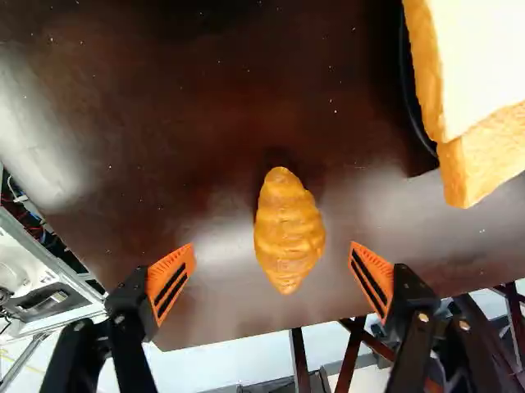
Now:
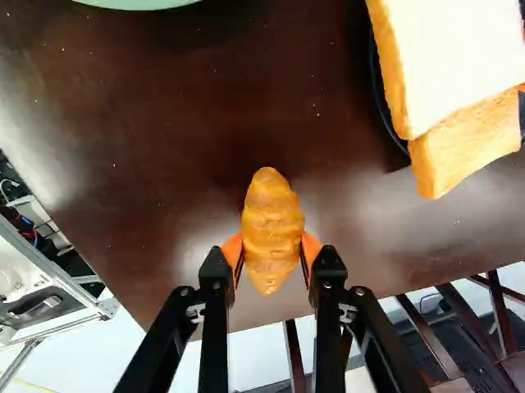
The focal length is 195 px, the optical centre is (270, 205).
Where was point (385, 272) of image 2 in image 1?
hidden
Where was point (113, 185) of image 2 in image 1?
[110, 188]
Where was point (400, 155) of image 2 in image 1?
[426, 158]
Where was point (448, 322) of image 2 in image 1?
hidden
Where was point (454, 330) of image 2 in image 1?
hidden
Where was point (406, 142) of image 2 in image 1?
[435, 143]
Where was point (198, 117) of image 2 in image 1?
[201, 114]
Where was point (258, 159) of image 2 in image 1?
[267, 161]
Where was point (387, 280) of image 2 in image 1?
hidden
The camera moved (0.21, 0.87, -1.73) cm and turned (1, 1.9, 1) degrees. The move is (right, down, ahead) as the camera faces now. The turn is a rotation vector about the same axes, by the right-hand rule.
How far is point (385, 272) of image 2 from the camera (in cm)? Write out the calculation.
In image 1: hidden, so can't triangulate
Estimated depth ≈ 28.8 cm
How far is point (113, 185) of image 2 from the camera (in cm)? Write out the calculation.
In image 1: (110, 188)
Lens distortion: small
Corrected for the turn = (110, 188) rotated by (-1, -1.9, -1) degrees = (99, 194)
Parallax in x = 99 − 113 = -14 px
Pixels from centre = 99 − 270 = -171 px
Depth = (focal length × move right − pixels from centre × move ahead) / parallax = (195 × 0.21 − (-171) × (-1.73)) / (-14) = (40.95 − 295.83) / (-14) = -254.88 / (-14) = 18.2 cm
